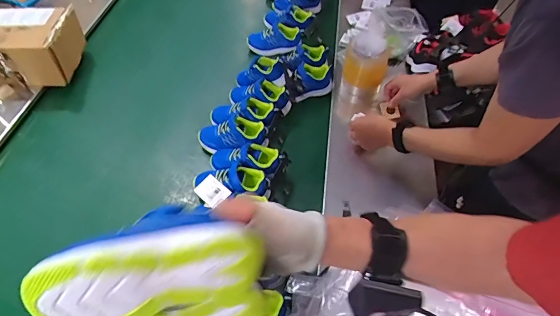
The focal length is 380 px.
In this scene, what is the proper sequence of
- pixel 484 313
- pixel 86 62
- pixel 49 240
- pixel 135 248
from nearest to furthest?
pixel 135 248 < pixel 484 313 < pixel 49 240 < pixel 86 62

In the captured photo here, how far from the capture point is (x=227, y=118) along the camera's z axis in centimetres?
91.4

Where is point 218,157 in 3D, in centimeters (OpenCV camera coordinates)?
(-14.6, -0.2, 88.7)

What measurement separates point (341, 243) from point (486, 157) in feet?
1.352

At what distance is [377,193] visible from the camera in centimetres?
101.1

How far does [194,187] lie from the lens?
82.2 centimetres

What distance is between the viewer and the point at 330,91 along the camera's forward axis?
102.5cm

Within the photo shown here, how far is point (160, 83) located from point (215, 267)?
90.4 centimetres

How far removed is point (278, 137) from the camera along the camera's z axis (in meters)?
0.923

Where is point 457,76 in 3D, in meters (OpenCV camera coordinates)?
(0.388, -0.177, 0.823)

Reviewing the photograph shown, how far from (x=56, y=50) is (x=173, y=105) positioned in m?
0.308

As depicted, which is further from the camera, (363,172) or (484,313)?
(363,172)

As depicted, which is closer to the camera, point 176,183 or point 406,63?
point 176,183

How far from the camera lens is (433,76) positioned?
849 mm

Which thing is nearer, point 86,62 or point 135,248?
point 135,248

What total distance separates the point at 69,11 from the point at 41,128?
1.067 feet

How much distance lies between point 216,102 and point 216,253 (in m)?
0.835

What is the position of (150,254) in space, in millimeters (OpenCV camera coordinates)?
(-89, 66, 258)

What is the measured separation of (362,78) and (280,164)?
336 mm

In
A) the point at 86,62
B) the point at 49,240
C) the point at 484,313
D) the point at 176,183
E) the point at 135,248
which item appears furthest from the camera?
the point at 86,62

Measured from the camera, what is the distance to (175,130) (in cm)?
97.8

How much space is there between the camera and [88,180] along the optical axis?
83.5cm

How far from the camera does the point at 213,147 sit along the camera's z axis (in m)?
0.890
